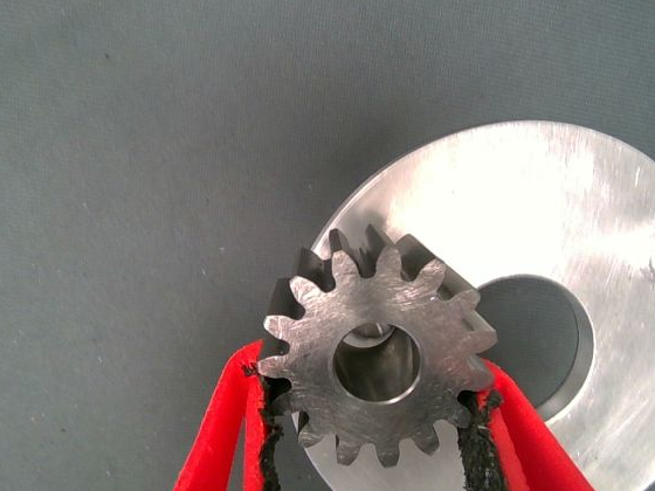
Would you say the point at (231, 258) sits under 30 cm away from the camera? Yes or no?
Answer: Yes
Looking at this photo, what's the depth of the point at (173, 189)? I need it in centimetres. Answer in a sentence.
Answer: The range from the camera to the point at (173, 189) is 12.3 cm.
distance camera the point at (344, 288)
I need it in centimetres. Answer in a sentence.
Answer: The distance between the lens and the point at (344, 288) is 7.5 cm.
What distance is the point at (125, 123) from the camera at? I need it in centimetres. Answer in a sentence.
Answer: The camera is separated from the point at (125, 123) by 11.9 cm.
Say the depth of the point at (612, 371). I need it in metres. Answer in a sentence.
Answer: The distance from the camera to the point at (612, 371) is 0.136 m.
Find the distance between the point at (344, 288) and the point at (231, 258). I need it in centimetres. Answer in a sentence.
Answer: The direct distance between the point at (344, 288) and the point at (231, 258) works out to 6.1 cm.
